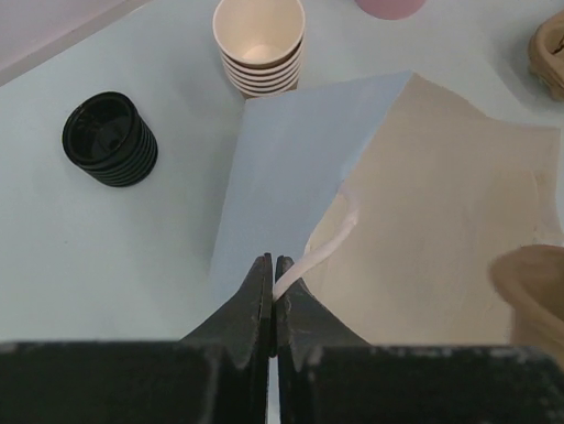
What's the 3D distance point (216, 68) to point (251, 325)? about 53.2 centimeters
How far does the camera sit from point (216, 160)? about 54.1 centimeters
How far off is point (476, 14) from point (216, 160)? about 39.1 centimeters
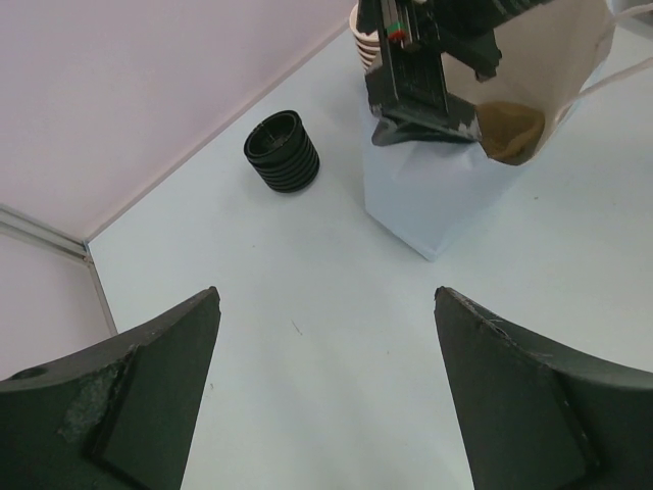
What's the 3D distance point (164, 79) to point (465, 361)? about 65.2 centimeters
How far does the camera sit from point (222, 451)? about 48.8 centimeters
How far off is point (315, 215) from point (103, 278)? about 38.7 centimeters
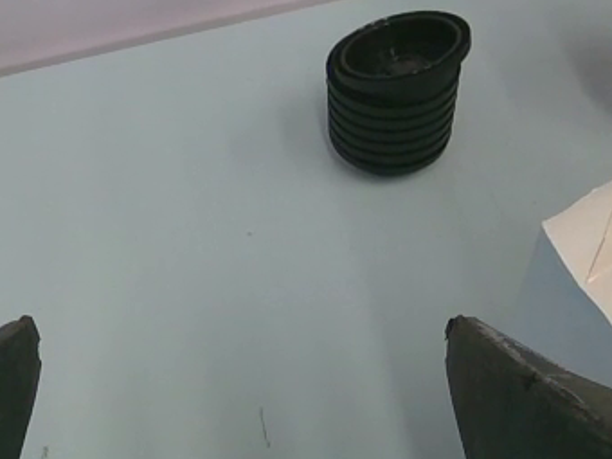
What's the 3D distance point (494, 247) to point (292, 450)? about 19.2 centimeters
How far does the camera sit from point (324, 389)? about 43.3 centimeters
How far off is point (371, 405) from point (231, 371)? about 9.1 centimeters
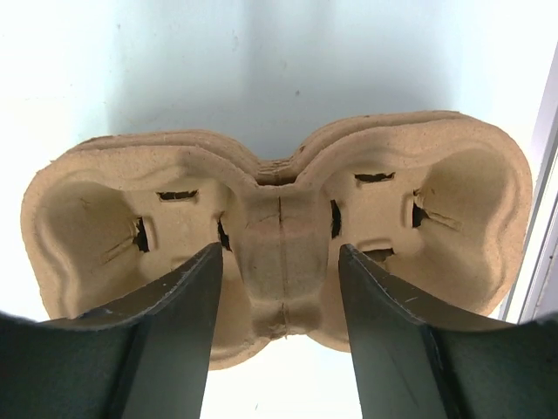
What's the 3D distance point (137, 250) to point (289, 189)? about 9.8 centimeters
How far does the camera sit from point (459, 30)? about 18.9 centimeters
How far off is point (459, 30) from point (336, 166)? about 13.4 centimeters
